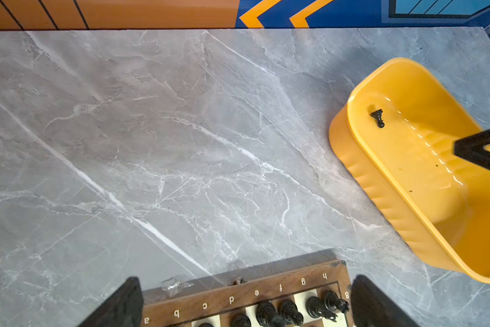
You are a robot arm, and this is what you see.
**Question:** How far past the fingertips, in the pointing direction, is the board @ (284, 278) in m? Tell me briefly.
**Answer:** The board @ (284, 278) is 0.103 m ahead.

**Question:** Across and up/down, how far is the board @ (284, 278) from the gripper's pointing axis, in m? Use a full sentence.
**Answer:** It's 0.039 m to the right and 0.129 m down in the gripper's frame.

